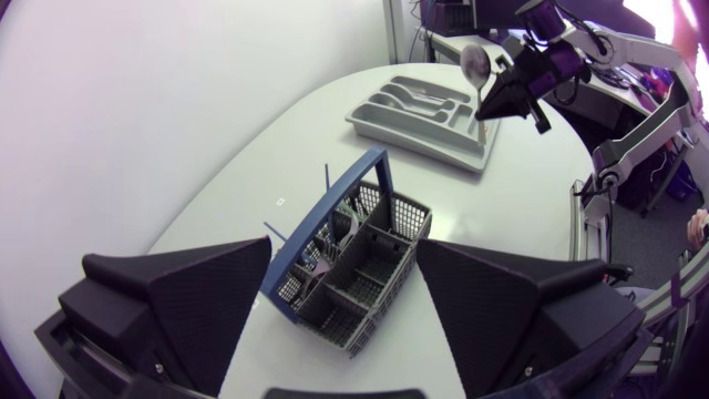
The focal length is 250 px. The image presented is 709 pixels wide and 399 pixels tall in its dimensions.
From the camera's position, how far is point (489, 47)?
1008 millimetres

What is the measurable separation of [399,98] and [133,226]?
0.843 metres

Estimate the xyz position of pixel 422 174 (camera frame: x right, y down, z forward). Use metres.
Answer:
(0.170, -0.014, 0.527)

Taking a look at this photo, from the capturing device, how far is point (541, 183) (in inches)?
17.29

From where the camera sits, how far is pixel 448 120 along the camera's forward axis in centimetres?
56.5

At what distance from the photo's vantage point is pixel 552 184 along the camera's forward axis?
1.410 feet

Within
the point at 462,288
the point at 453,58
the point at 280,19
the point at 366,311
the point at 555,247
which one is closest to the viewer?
the point at 462,288

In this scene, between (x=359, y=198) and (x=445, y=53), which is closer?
(x=359, y=198)

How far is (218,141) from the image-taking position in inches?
26.06

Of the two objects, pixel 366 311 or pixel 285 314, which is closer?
pixel 285 314

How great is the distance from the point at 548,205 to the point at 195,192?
89.6 centimetres

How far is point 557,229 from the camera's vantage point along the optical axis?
36.0 cm

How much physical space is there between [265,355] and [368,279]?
8.55 inches

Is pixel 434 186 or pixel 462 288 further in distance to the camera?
pixel 434 186

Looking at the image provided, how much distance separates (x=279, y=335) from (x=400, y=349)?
0.195m

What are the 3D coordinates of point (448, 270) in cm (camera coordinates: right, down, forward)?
(4.1, 3.5, 8.8)

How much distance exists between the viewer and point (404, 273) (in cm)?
31.1

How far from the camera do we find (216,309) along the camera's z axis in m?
0.066

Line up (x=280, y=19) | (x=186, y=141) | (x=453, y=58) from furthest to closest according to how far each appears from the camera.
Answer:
(x=453, y=58)
(x=280, y=19)
(x=186, y=141)

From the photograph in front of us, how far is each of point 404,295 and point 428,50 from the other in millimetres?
1474

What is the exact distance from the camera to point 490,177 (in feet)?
1.584

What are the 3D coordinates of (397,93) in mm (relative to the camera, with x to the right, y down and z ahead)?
(161, -264, 717)

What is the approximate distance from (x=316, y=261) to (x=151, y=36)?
23.97 inches
